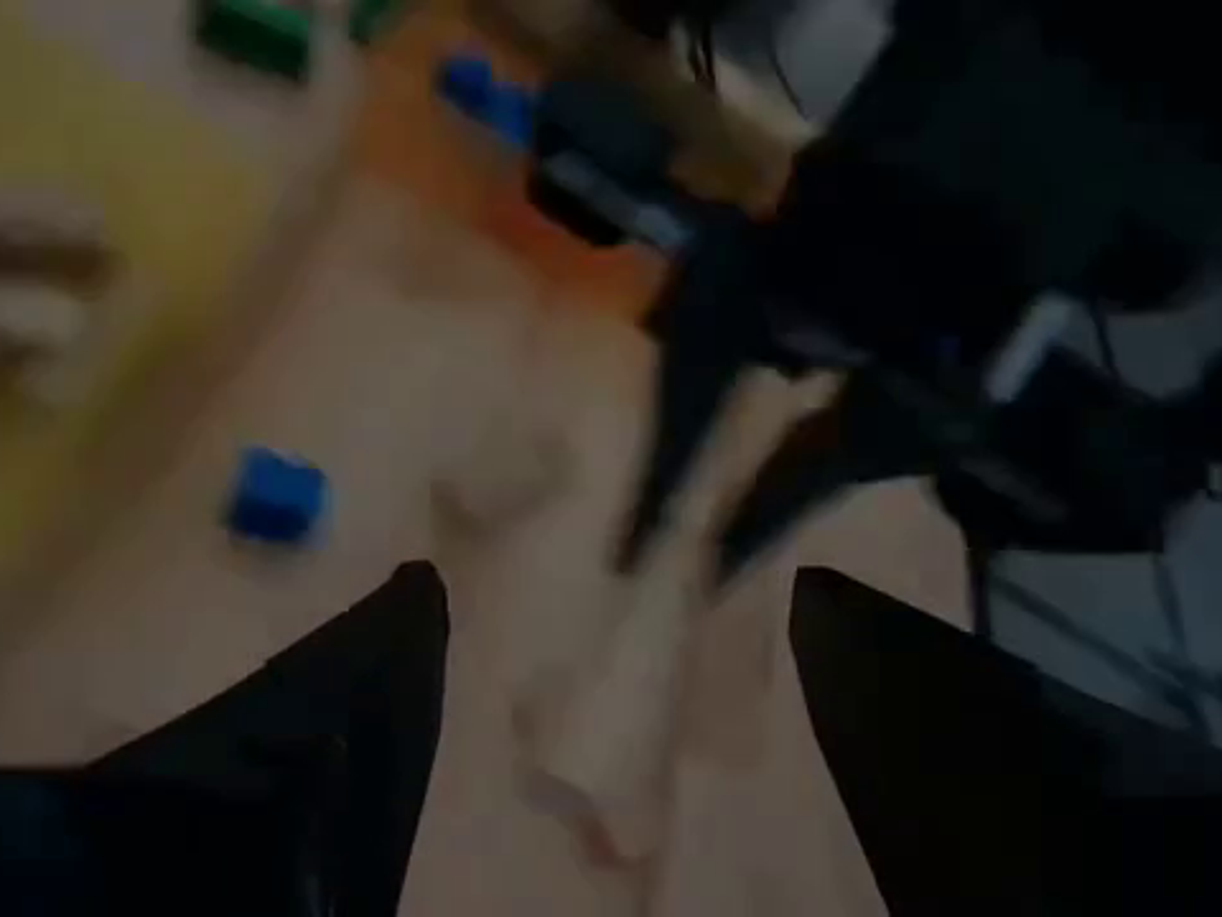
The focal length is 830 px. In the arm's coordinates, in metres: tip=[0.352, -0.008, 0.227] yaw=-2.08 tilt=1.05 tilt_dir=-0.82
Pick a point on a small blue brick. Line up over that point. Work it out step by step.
Small blue brick: at (278, 497)
Spot straight below the gripper: (265, 877)
Gap right in the picture ≈ -0.028 m
Gap up in the picture ≈ 0.122 m
Picture right, in the arm's axes = (cos(yaw), sin(yaw)) = (cos(-2.08), sin(-2.08)) = (-0.487, -0.873)
Picture up, in the arm's axes = (-sin(yaw), cos(yaw)) = (0.873, -0.487)
Move = gap right * picture right + gap up * picture up = -0.028 * (-0.487, -0.873) + 0.122 * (0.873, -0.487) = (0.120, -0.035) m
Target = tip + move = (0.352, -0.008) + (0.120, -0.035) = (0.472, -0.043) m
Length of the move = sqrt(0.120^2 + (-0.035)^2) = 0.125 m
Lined up already (within 0.02 m)? 0.125 >= 0.02, so no
